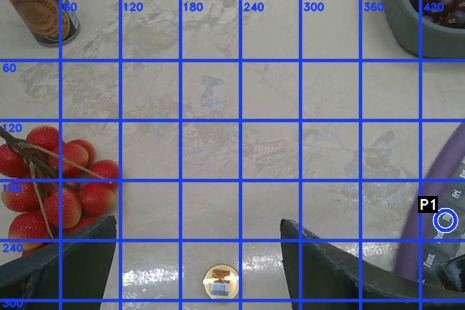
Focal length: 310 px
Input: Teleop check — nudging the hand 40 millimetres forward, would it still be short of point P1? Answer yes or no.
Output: Yes.
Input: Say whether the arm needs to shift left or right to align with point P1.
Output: Right.
